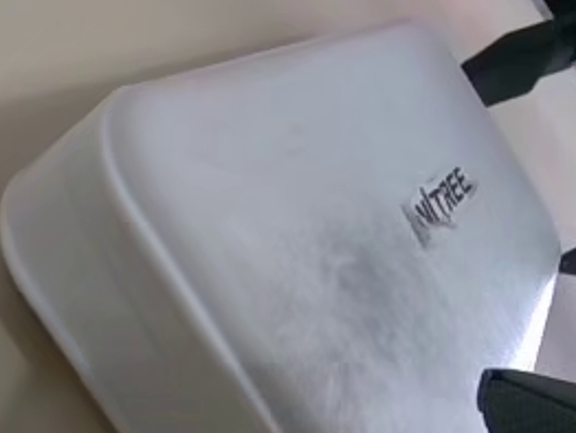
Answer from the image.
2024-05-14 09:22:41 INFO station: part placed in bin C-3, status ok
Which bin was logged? Bin C-3
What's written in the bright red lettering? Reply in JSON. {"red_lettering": false, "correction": "The lettering is dark, not red", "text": "appears to read VITREE"}
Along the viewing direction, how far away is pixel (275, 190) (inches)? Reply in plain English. I'd say 5.1 inches.
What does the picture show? It shows a close-up of a whitish-grey, round-cornered case with scuffed, smudgy marks and a small label with dark lettering, with black gripper parts at the right.
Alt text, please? A pale, rounded box-like object with a worn label lies on a light surface, with dark gripper parts at the edge.
